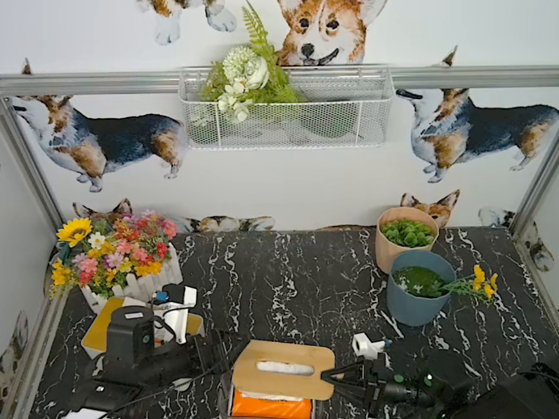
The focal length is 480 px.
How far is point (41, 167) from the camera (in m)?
1.104
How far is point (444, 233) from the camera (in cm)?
124.8
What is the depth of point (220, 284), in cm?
114.0
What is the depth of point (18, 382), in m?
1.026
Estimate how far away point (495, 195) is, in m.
1.207
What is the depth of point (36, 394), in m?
0.967
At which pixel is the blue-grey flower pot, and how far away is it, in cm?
(416, 292), 103.1 cm
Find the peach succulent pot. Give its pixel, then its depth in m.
(397, 229), 1.069 m
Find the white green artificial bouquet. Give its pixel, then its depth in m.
(246, 75), 0.801 m
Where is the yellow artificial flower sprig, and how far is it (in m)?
(475, 284), 0.933 m
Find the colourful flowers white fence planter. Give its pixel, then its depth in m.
(119, 252), 0.963 m
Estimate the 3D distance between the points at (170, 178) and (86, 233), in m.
0.270
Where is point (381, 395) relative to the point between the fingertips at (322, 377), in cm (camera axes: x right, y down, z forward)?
9.1, 2.0, -4.4
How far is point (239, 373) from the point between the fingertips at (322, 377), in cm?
14.0
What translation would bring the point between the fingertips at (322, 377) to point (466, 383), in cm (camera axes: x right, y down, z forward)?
20.1, -1.4, -10.7
